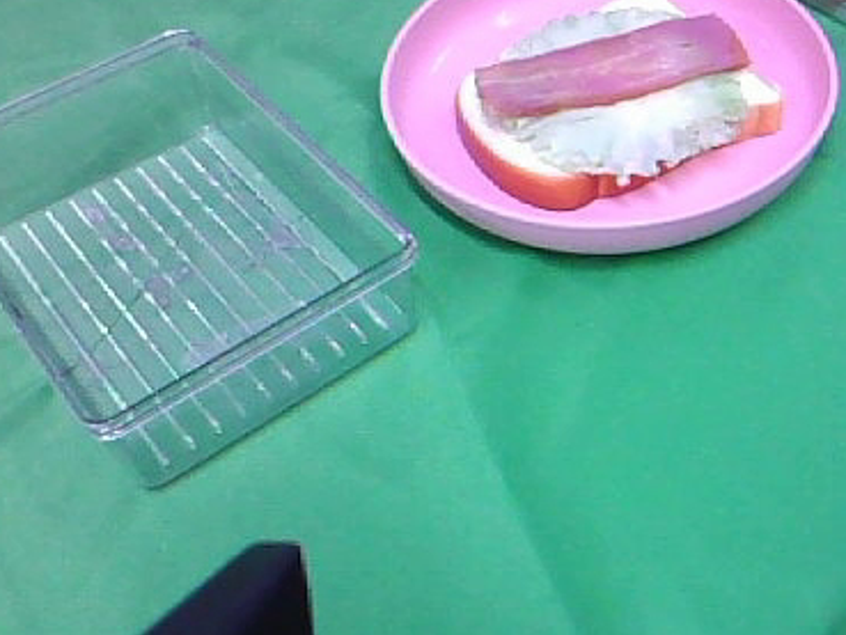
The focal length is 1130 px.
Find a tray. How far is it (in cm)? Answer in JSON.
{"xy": [189, 264], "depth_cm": 49.1}
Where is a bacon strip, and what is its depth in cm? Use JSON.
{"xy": [668, 53], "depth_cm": 52.5}
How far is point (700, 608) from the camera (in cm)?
38.3
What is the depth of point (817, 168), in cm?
52.1
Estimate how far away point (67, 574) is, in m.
0.398
